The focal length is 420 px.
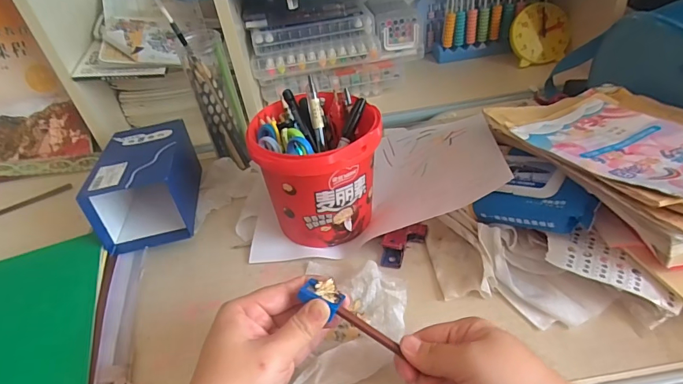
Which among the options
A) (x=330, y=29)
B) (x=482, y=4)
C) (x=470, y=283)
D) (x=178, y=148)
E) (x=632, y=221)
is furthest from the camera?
(x=482, y=4)

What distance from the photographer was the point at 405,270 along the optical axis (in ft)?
1.397

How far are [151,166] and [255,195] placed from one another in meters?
0.126

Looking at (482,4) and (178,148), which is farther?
(482,4)

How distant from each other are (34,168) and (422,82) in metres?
0.653

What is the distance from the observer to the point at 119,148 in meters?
0.497

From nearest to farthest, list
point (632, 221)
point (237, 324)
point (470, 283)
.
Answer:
point (237, 324) < point (632, 221) < point (470, 283)

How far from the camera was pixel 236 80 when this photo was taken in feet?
1.942

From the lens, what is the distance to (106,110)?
63.4 cm

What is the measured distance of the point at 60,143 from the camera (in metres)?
0.631

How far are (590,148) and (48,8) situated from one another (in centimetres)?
64.9

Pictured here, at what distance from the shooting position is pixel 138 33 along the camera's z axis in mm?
589

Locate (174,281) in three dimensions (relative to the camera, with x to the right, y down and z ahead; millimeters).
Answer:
(-178, 96, 445)

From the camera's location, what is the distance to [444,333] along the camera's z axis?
0.302m

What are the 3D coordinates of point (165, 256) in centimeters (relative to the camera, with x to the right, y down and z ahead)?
(-19.6, 7.2, 46.7)

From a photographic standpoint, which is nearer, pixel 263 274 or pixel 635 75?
pixel 263 274

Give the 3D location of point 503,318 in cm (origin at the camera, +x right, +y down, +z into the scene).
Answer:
(14.4, 11.2, 37.3)

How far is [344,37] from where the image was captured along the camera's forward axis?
62.9cm

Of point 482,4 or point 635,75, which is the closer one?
point 635,75

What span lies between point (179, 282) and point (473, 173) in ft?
1.097

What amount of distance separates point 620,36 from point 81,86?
70.6 cm

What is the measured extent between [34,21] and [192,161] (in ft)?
0.815

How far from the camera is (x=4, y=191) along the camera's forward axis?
0.625 m
